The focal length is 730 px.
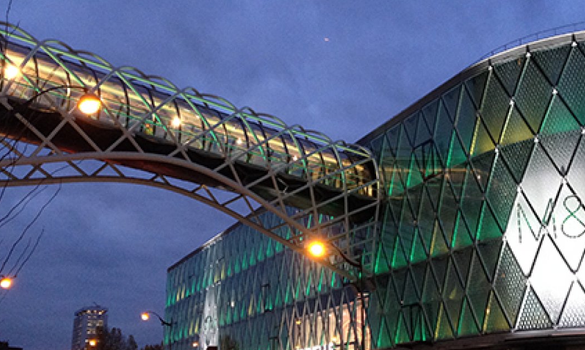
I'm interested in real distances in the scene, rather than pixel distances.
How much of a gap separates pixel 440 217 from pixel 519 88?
7513mm

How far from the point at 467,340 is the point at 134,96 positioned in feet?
63.7

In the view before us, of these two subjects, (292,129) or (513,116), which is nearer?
(513,116)

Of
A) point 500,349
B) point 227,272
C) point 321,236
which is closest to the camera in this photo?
point 500,349

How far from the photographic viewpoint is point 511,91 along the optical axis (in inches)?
1237

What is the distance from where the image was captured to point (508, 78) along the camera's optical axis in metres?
31.7

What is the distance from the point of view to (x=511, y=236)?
99.8ft

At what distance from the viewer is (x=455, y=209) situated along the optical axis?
3397 cm

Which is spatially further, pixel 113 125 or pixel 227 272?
pixel 227 272

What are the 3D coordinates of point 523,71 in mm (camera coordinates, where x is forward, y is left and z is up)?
(31147, -9976, 4496)

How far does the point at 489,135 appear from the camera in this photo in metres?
32.2

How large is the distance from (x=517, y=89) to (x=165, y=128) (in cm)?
1654

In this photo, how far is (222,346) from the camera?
2525 inches

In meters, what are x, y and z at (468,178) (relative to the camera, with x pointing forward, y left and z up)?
(33.17, -8.02, -0.18)

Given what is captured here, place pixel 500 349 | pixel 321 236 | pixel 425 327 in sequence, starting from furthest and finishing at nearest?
pixel 321 236 > pixel 425 327 > pixel 500 349

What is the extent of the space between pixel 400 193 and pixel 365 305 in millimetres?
6864

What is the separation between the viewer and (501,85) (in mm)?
31923

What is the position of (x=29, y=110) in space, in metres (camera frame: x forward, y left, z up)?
(32.35, 11.47, 2.84)

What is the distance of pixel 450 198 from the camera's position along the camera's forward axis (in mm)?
34423

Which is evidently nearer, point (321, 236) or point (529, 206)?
point (529, 206)

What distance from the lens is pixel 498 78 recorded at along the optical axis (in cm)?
3213

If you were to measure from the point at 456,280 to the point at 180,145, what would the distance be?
14.5 m

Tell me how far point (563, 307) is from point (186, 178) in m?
20.7
